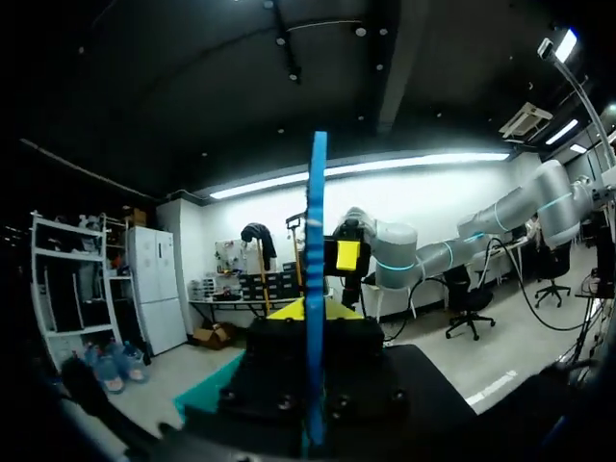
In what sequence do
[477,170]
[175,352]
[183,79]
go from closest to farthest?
[183,79], [175,352], [477,170]

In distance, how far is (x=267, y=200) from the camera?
11.052 ft

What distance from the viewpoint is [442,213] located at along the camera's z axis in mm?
2846

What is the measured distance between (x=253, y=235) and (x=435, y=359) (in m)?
2.58

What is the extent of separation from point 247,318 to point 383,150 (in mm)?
3555

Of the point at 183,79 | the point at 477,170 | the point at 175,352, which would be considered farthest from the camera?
the point at 477,170

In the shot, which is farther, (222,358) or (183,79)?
(222,358)

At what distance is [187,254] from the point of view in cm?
289.9

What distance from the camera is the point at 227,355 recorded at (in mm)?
2147

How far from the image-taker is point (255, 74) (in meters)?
1.89

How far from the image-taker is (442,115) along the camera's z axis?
283.5cm

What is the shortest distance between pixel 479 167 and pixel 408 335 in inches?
131.88

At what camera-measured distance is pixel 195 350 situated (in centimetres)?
218.8

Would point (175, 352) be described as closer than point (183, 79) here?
No

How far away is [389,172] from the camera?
3.13m

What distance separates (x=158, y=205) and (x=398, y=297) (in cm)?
459.2

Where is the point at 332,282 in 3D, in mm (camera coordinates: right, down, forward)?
(308, 867, 3024)

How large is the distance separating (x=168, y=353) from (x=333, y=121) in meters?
4.50

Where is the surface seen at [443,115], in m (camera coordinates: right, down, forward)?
(2.441, -2.074, 2.780)

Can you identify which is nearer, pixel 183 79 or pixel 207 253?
pixel 183 79

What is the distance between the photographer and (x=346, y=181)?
3216 millimetres

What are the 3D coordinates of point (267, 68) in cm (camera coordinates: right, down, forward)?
(-54.5, -188.8, 184.9)

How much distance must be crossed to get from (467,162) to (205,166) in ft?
16.45
